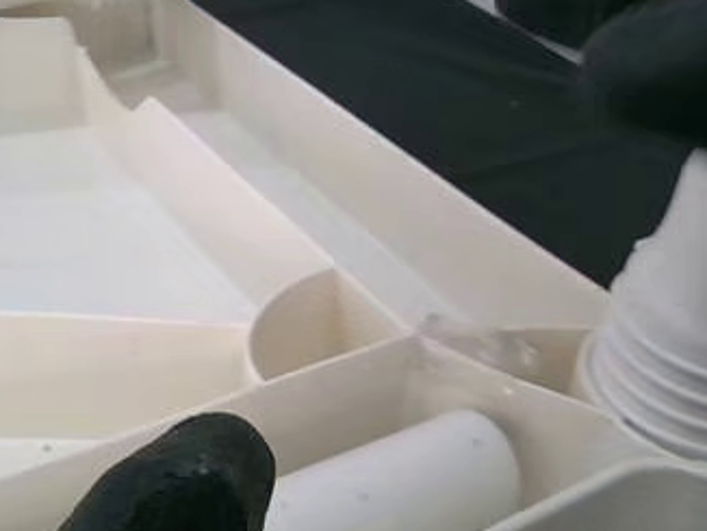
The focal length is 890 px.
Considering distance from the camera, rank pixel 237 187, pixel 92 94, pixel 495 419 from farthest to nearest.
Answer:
pixel 92 94 → pixel 237 187 → pixel 495 419

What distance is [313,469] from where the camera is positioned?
0.608 ft

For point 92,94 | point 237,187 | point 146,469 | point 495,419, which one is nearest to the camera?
point 146,469

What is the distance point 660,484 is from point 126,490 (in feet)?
0.45

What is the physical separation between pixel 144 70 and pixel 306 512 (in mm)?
299

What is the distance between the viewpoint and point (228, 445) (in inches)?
3.63

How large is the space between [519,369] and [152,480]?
136 millimetres

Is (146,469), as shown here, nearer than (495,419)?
Yes

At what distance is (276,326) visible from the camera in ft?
0.72

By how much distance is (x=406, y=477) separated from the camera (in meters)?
0.18

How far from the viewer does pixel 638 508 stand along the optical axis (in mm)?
187

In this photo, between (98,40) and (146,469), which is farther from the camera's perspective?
(98,40)

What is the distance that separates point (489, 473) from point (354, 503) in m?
0.03

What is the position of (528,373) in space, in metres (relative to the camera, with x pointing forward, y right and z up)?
(0.204, 0.041, -0.025)

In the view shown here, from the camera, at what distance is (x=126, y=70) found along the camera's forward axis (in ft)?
1.38

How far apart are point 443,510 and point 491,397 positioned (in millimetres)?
34

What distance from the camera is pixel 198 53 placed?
0.40 metres

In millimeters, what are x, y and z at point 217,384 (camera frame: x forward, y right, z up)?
(212, -31, -28)

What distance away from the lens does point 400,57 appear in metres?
0.47

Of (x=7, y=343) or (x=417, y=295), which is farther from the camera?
(x=417, y=295)

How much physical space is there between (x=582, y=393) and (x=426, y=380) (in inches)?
1.45

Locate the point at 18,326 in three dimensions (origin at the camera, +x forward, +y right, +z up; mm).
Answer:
(206, -74, -14)

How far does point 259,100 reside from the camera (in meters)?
0.37
